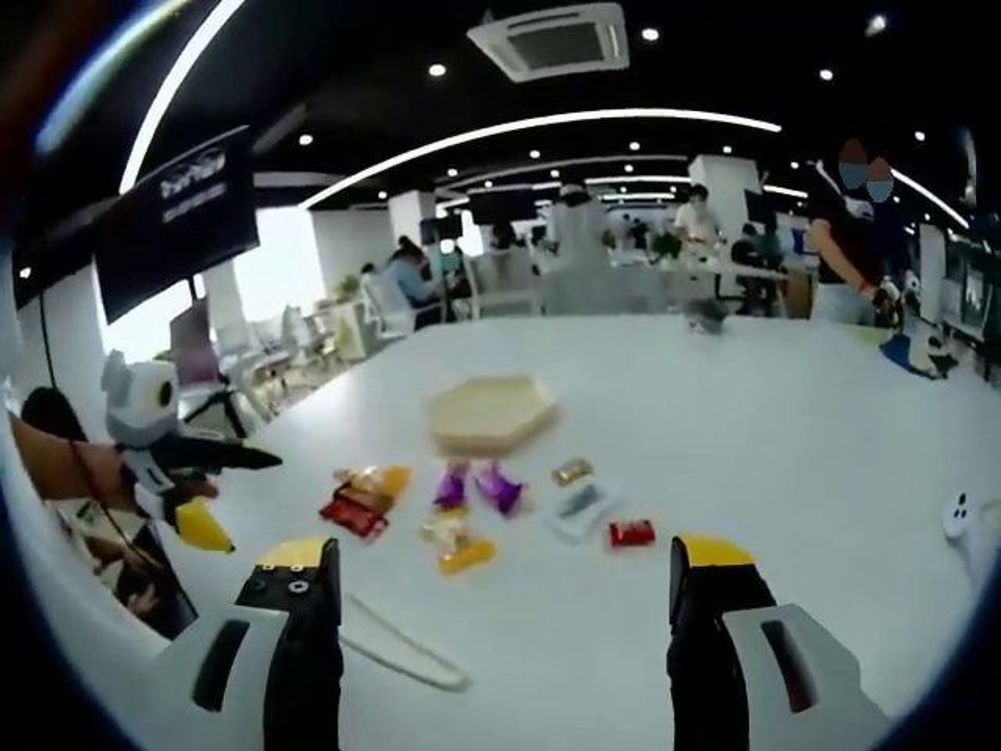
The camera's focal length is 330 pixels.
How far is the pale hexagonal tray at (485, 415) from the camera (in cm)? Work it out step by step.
Physical span ≈ 19.9 cm
Opposite edges: (428, 419), (556, 410)
Span in pixels = sqrt((556 - 428)^2 + (419 - 410)^2) = 128 px
Distance = focal length * physical span / span in pixels = 330 * 19.9 / 128 = 51.3 cm
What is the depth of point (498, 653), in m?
0.19
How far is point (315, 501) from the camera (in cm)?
37.2
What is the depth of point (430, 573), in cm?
26.5
